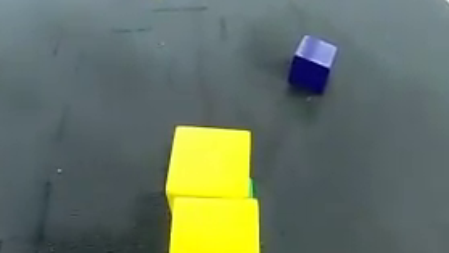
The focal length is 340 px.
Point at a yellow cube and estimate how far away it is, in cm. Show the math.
Pixel: (216, 232)
Opposite edges: (171, 239), (258, 241)
Size in the image = √((258 - 171)² + (241 - 239)²) = 87 px
True size ≈ 3.0 cm
Depth = focal length · true size / size in the image = 340 · 3.0 / 87 = 11.7 cm
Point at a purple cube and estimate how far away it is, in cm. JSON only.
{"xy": [313, 62], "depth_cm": 24.4}
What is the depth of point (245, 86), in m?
0.270
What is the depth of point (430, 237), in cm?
20.3
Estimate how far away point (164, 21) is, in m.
0.313
